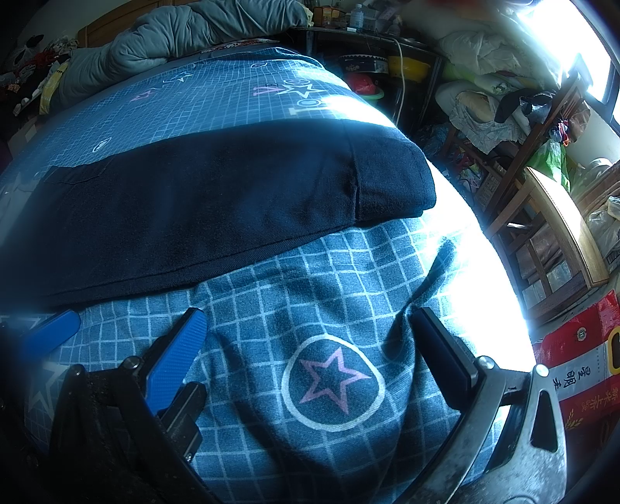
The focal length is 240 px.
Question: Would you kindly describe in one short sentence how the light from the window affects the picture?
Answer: Bright light from the upper right overexposes the window and parts of the bed's right side.

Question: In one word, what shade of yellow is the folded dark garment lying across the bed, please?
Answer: Navy

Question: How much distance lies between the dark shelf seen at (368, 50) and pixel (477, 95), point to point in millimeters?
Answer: 553 mm

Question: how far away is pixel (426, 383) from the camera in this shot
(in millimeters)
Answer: 82 mm

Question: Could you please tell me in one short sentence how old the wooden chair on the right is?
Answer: The photo can't show how old the chair is.

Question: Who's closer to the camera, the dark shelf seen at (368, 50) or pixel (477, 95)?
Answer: pixel (477, 95)

